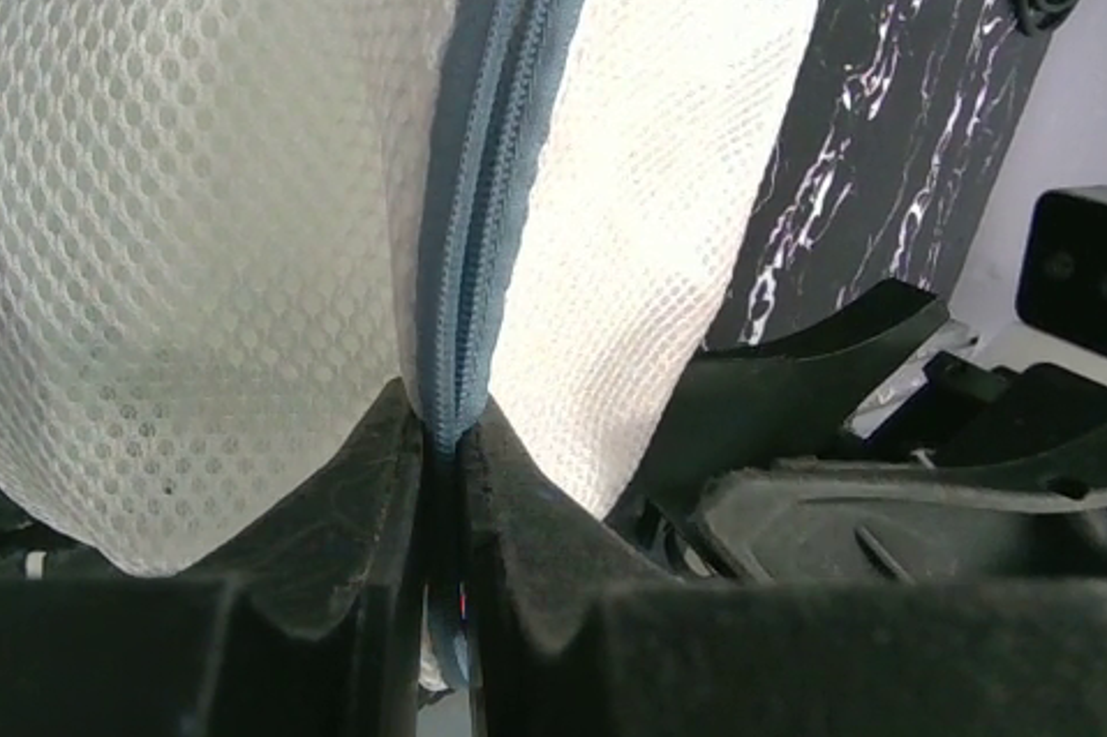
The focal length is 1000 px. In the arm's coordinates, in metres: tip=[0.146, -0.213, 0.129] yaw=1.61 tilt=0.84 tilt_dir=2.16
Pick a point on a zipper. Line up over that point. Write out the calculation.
Zipper: at (484, 121)
Where the gripper would land: (91, 197)
Error right in the image: about -0.009 m (measured parallel to the ground, though from here the point appears right of the landing spot)
Error up in the image: about 0.050 m
Image right, in the arm's axes = (cos(yaw), sin(yaw)) = (cos(1.61), sin(1.61)) = (-0.039, 0.999)
Image up, in the arm's axes = (-sin(yaw), cos(yaw)) = (-0.999, -0.039)
Move = error right * image right + error up * image up = -0.009 * (-0.039, 0.999) + 0.050 * (-0.999, -0.039) = (-0.050, -0.011) m
New position = tip + move = (0.146, -0.213) + (-0.050, -0.011) = (0.096, -0.224) m
Length of the move = sqrt((-0.050)^2 + (-0.011)^2) = 0.051 m
Already lined up (within 0.02 m)? 0.051 >= 0.02, so no
